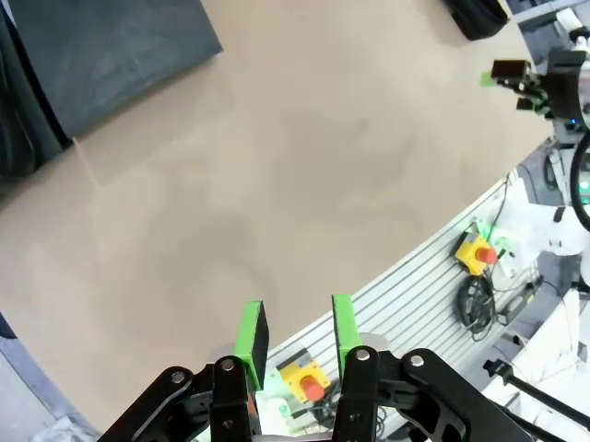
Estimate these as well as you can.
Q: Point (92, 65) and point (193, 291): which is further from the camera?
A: Point (193, 291)
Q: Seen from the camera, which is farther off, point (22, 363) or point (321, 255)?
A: Point (22, 363)
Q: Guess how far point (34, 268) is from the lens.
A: Approx. 363 millimeters
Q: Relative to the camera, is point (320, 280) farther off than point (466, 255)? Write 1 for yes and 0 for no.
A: 0
